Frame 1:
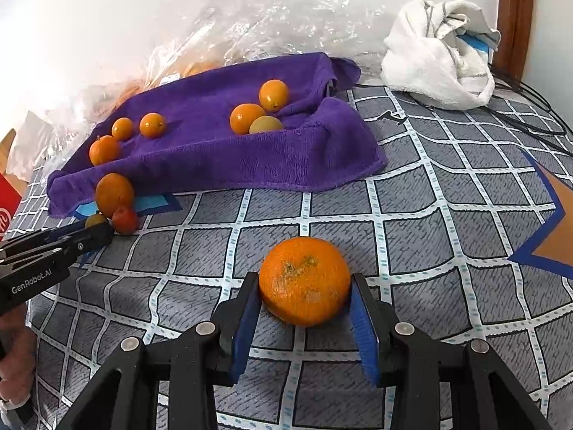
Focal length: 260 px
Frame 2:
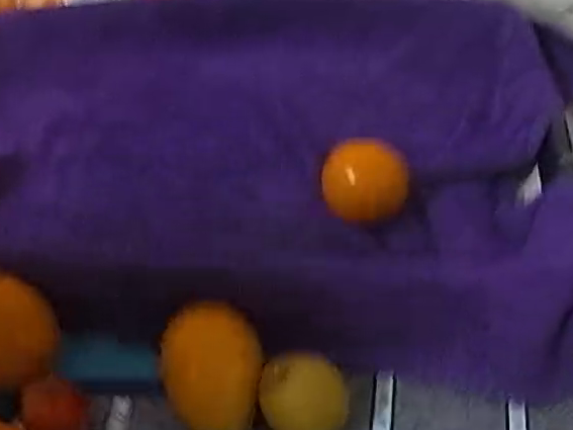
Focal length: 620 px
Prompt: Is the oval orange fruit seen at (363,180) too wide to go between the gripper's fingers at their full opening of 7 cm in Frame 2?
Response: nope

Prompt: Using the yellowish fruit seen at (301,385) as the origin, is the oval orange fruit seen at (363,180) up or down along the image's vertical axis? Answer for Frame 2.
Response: up

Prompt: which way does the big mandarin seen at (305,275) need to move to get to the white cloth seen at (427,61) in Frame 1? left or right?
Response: right

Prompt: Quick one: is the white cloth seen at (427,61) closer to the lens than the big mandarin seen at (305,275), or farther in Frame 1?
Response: farther

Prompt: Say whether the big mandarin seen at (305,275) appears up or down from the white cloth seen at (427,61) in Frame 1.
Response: down

